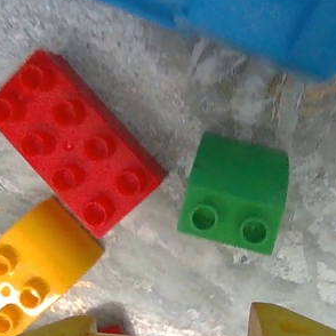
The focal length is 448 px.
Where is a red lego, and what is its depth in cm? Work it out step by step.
Position in the image: (75, 157)
Opposite edges: (13, 76), (133, 207)
Span in the image = sqrt((133 - 13)^2 + (207 - 76)^2) = 178 px
Physical span: about 6.2 cm
Distance = focal length * physical span / span in the image = 448 * 6.2 / 178 = 15.6 cm
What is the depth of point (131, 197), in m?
0.156
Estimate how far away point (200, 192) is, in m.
0.142
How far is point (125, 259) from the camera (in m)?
0.179
